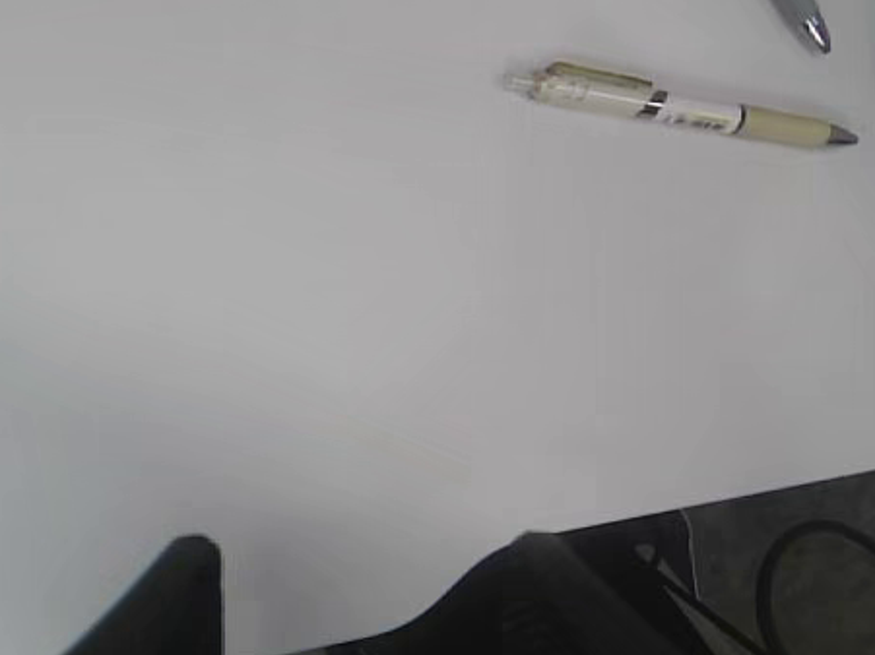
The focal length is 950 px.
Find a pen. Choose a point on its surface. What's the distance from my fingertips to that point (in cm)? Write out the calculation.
Where the fingertips would meet: at (366, 603), depth ≈ 12.0 cm
Pen: at (565, 84), depth ≈ 35.5 cm
Forward = object depth − fingertip depth = 35.5 − 12.0 = 23.5 cm
Right of the fingertips ≈ 7.8 cm
Down from the fingertips ≈ -13.1 cm
Total distance = √(forward² + right² + down²) = √(23.5² + 7.8² + (-13.1)²) = 28.0 cm
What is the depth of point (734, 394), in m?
0.384
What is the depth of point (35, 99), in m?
0.328
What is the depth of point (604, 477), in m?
0.375
